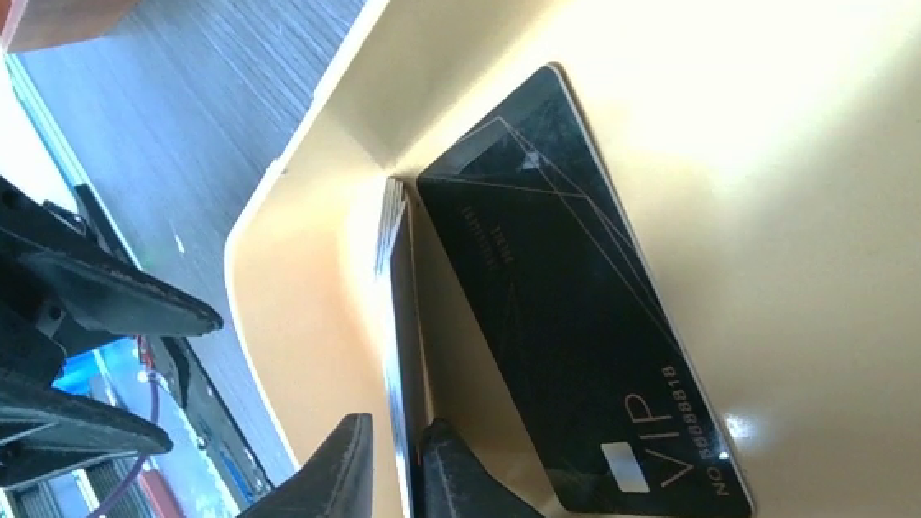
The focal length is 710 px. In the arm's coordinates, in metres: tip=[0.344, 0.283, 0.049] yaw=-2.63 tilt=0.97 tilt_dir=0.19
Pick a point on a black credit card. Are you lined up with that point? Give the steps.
Black credit card: pixel (515, 193)
Spot straight below the gripper: (510, 372)
Gap right in the picture ~ -0.003 m
Gap up in the picture ~ 0.044 m
Picture right, in the arm's axes = (cos(yaw), sin(yaw)) = (cos(-2.63), sin(-2.63)) = (-0.872, -0.490)
Picture up, in the arm's axes = (-sin(yaw), cos(yaw)) = (0.490, -0.872)
Move = gap right * picture right + gap up * picture up = -0.003 * (-0.872, -0.490) + 0.044 * (0.490, -0.872) = (0.024, -0.037) m
Goal = tip + move = (0.344, 0.283) + (0.024, -0.037) = (0.368, 0.246) m
Length of the move = sqrt(0.024**2 + (-0.037)**2) = 0.044 m
Lined up (within 0.02 m)? 0.044 >= 0.02, so no
